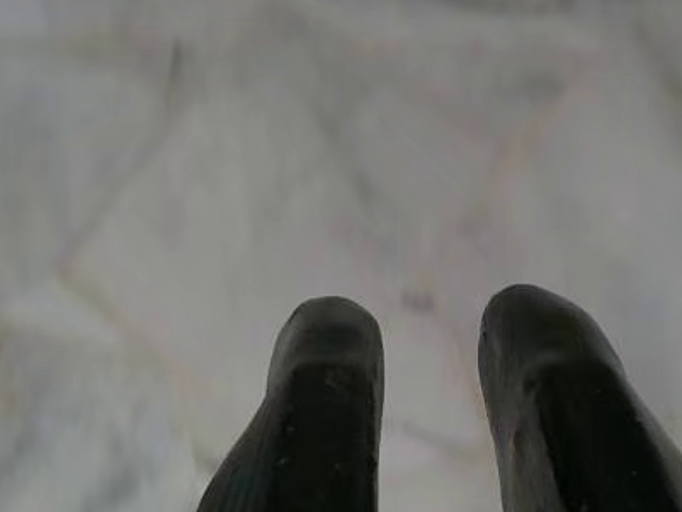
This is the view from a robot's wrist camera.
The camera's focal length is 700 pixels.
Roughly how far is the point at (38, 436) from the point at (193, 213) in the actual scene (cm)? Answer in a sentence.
It comes to 28 centimeters.
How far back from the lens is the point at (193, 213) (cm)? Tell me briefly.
Estimated at 76 centimeters.
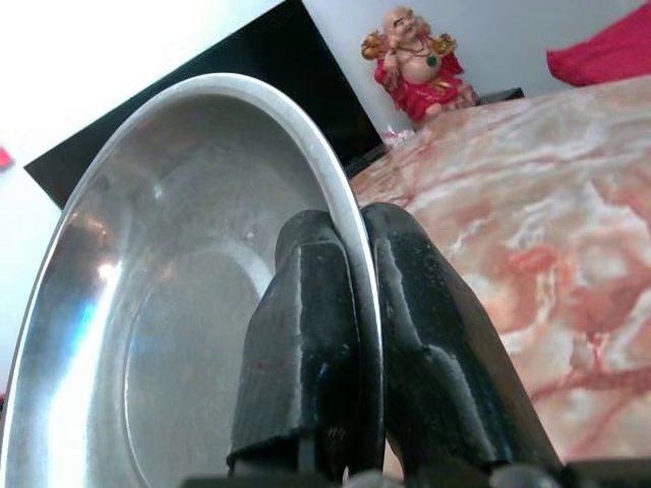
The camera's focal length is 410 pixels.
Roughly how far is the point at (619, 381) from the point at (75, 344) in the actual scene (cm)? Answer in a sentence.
It comes to 28 centimeters.
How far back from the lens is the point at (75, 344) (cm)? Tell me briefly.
Estimated at 19 centimeters.
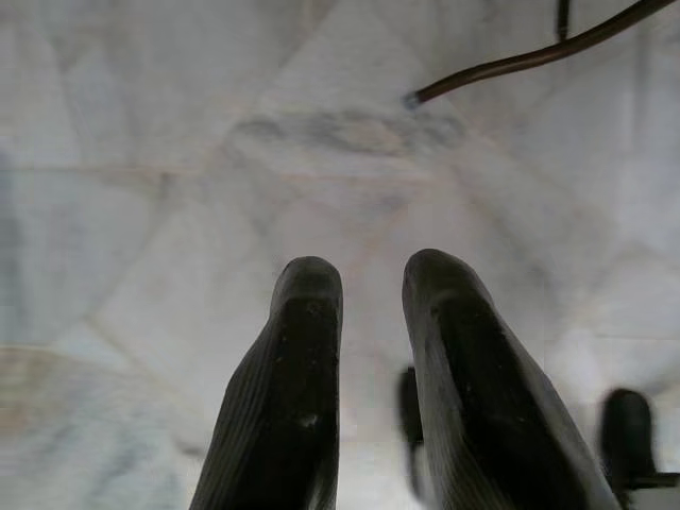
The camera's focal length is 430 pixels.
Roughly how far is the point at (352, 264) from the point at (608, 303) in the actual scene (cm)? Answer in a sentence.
It comes to 39 centimeters.
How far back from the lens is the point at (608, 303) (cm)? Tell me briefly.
Estimated at 65 centimeters.
